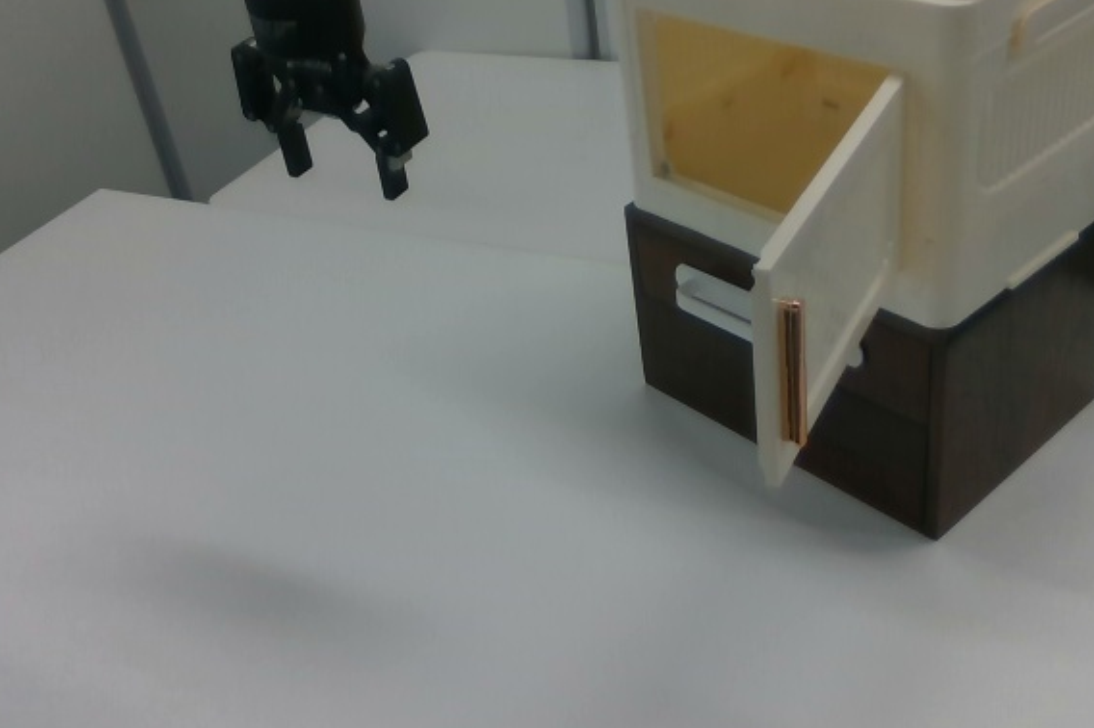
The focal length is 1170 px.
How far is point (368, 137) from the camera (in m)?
0.82
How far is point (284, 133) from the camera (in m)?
0.88
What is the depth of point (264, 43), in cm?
78.5
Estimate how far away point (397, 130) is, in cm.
80.4
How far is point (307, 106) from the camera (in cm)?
83.9
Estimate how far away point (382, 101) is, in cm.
79.5
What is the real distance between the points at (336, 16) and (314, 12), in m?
0.01
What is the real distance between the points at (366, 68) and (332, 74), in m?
0.03
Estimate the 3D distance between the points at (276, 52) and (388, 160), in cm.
10.7
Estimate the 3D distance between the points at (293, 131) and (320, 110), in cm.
5.5
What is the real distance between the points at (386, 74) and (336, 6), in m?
0.05
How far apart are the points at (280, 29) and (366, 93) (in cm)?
8.4
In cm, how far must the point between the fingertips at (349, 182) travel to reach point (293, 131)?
5.6
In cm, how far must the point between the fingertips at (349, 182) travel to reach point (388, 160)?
5.9
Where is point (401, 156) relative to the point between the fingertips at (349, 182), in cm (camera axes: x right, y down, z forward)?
4.5, -1.3, -4.1
